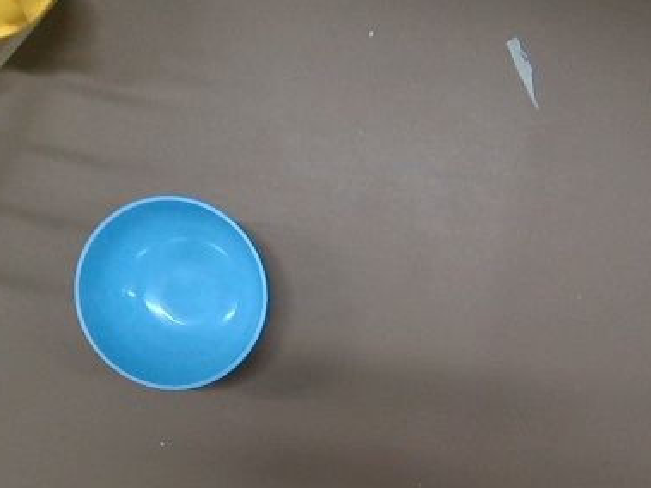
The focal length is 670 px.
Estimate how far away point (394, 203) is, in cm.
50.5
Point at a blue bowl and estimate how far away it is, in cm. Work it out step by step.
Pixel: (169, 274)
Edges: (74, 292), (267, 292)
Size in pixels = 267 - 74 = 193 px
Real size ~ 13.5 cm
Depth = focal length * real size / size in pixels = 670 * 13.5 / 193 = 46.9 cm
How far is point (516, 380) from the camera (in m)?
0.52
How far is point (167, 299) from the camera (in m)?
0.50
